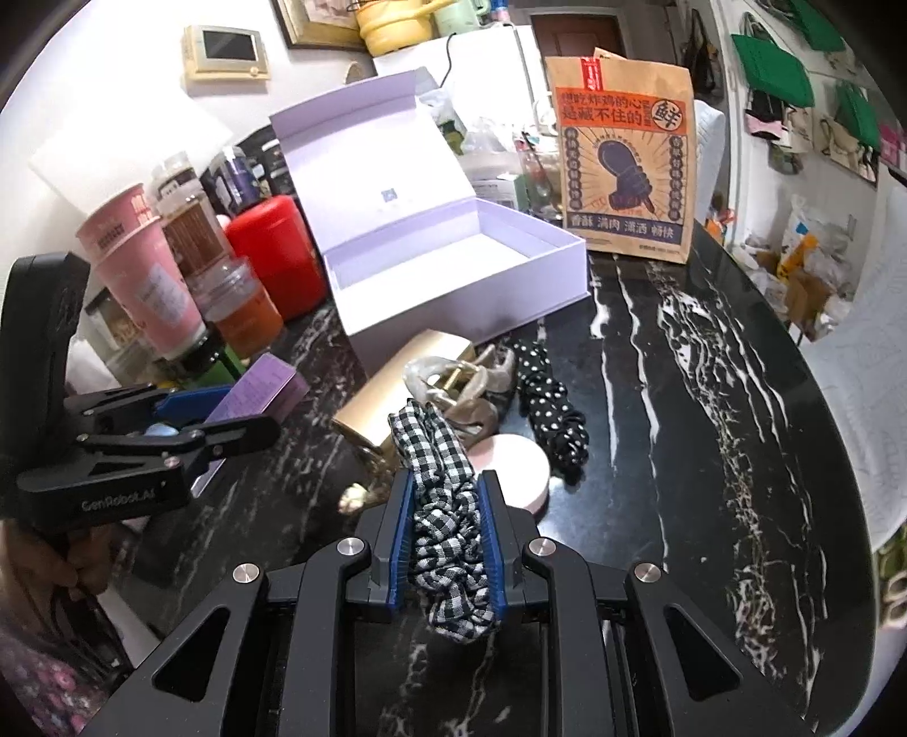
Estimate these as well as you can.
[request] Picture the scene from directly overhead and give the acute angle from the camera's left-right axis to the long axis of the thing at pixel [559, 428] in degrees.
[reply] 82
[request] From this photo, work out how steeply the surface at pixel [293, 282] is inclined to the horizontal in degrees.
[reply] 89
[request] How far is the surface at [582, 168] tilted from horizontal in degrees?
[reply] 87
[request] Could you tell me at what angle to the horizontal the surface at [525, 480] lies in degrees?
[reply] 1
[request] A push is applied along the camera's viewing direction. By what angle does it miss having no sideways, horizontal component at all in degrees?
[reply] 49
